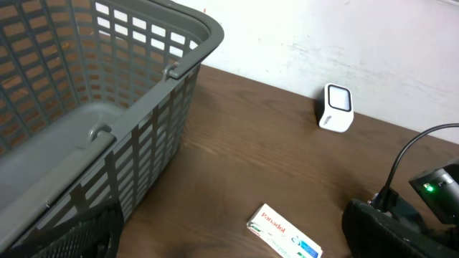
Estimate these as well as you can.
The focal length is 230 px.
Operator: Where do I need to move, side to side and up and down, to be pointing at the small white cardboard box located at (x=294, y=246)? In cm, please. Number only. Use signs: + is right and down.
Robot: [+10.7, +27.7]
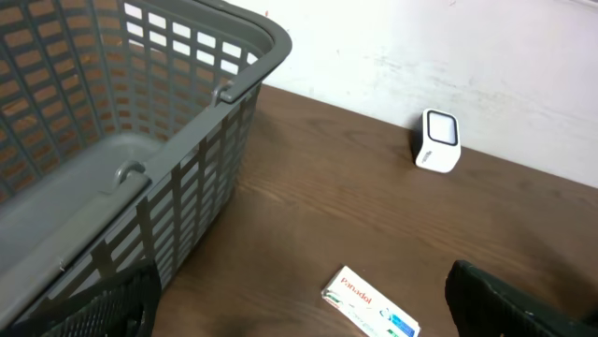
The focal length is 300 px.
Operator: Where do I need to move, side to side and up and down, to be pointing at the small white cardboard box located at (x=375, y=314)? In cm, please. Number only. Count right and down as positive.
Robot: [+9.7, +27.2]
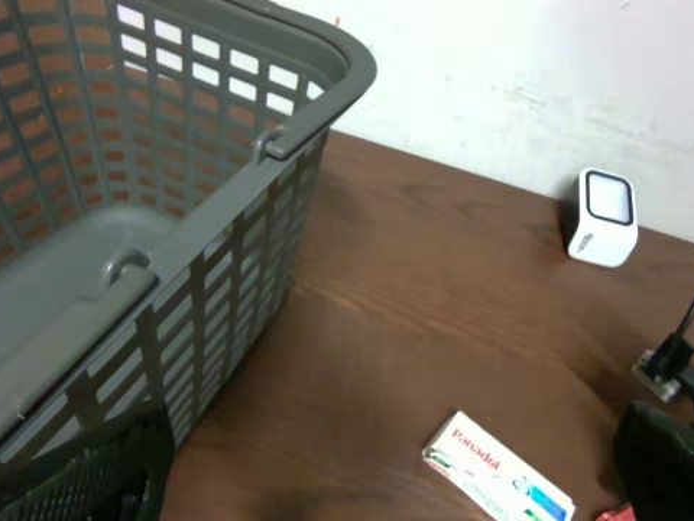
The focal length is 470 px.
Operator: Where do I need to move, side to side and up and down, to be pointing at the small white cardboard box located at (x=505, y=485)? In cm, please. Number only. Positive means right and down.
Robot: [+9.7, +27.2]
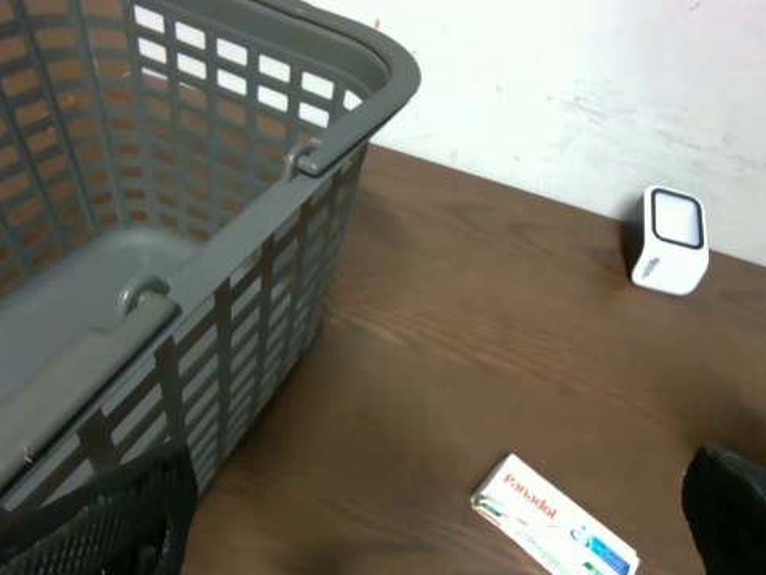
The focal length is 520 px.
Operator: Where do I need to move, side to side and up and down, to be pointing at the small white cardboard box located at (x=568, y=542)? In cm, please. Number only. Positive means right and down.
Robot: [+10.1, +27.4]
